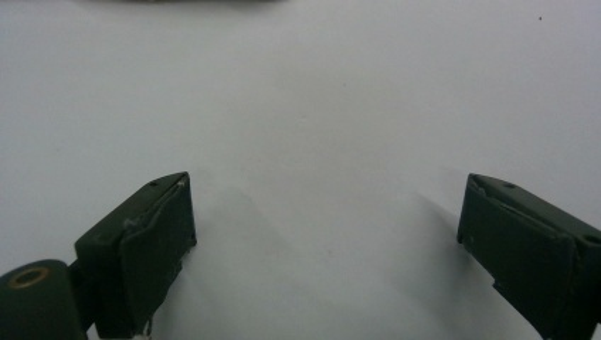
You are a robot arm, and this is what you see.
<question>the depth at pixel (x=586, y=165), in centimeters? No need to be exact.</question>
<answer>~12 centimeters</answer>
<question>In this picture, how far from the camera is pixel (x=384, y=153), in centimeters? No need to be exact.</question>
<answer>~12 centimeters</answer>
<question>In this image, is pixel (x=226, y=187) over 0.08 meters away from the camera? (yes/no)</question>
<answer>Yes</answer>
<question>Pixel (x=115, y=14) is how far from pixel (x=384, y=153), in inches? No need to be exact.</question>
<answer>~6 inches</answer>
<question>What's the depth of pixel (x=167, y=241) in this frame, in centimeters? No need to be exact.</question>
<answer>~7 centimeters</answer>
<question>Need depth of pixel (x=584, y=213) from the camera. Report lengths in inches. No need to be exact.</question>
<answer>~4 inches</answer>
